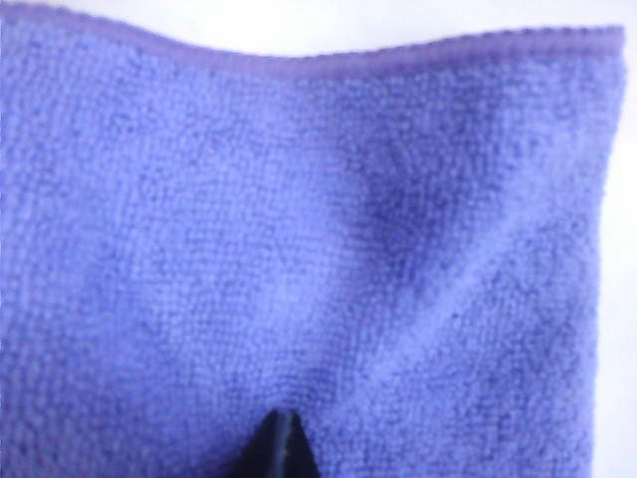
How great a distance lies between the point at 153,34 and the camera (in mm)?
97

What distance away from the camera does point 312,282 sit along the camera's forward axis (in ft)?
0.341

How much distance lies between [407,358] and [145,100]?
0.081 meters

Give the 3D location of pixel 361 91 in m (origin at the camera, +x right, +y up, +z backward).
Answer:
(0.008, 0.034, -0.104)

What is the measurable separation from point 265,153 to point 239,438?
61 mm

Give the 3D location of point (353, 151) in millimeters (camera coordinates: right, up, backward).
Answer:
(6, 21, -105)

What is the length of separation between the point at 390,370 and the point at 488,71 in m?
0.068

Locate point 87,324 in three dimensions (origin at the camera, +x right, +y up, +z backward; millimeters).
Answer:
(-46, -16, -88)

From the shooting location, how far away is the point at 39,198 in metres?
0.088

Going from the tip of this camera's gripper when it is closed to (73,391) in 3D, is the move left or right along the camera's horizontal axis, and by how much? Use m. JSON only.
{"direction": "left", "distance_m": 0.038}

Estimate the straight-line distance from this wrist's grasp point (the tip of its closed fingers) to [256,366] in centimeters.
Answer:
1.2

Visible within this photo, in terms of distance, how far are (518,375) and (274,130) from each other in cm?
8.0

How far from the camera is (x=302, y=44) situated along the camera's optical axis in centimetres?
10.6

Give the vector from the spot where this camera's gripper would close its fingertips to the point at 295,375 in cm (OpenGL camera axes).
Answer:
(0.2, 0.8, -0.5)

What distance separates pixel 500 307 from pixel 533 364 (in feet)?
0.050

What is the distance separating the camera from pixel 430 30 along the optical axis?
114 mm

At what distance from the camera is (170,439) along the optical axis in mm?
89

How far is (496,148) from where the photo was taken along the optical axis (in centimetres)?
9.4

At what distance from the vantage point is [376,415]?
0.103 meters

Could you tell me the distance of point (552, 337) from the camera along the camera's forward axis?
0.105 metres
